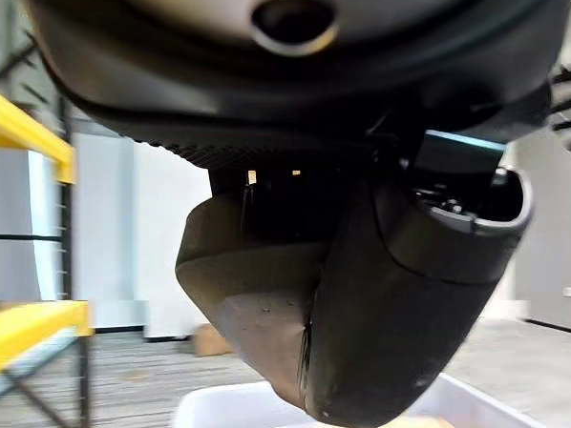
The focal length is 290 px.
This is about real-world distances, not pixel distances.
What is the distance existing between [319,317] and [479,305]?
0.130 ft

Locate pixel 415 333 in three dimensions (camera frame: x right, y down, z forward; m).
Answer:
(0.030, 0.028, 0.065)

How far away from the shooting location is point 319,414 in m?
0.09

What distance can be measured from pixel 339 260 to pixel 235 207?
0.03 meters

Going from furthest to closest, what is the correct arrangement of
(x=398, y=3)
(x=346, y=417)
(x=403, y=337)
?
(x=346, y=417)
(x=403, y=337)
(x=398, y=3)

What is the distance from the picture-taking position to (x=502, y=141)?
0.06 meters

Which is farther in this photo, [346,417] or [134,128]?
[346,417]

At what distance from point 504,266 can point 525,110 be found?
32mm

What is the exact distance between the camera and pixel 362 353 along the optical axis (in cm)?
7.2

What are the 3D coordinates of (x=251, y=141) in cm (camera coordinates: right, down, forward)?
(-0.7, -1.5, 6.3)

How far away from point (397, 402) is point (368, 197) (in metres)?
0.06

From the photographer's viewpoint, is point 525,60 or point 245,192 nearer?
point 525,60

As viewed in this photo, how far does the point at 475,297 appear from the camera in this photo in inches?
2.31

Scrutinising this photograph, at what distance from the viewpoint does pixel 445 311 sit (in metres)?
0.06

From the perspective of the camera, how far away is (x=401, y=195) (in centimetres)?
5.6

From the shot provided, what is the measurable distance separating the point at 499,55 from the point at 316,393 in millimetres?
96

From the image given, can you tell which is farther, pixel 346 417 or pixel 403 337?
pixel 346 417

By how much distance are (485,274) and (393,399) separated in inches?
1.84

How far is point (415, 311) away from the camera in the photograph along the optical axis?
0.203ft

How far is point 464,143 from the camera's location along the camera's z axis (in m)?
0.06

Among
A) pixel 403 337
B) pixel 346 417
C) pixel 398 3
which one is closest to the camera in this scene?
pixel 398 3

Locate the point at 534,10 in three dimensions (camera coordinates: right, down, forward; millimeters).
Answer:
(39, -32, 44)

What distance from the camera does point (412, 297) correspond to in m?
0.06
